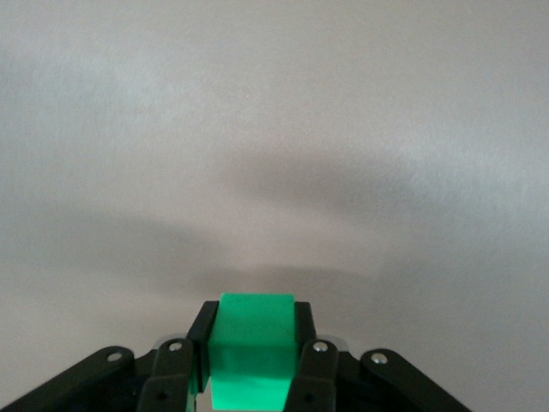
Prompt: Compared to the green cube at (252, 354), how much farther from the lens is the spot at pixel (137, 288)?
Response: 3.2 inches

Prompt: depth of the spot at pixel (492, 171)
Response: 7.7 inches

Prompt: What is the distance between the camera and the spot at pixel (84, 274)?
Response: 7.9 inches

Prompt: How far is the spot at pixel (120, 263) from me, looking through this camera?
Response: 7.9 inches

Prompt: Q: distance between the spot at pixel (492, 171) and the green cube at (252, 354)?
Response: 6.8 inches

Prompt: How much is the distance from the spot at pixel (84, 274) to the spot at pixel (44, 235)?
Response: 1.3 inches

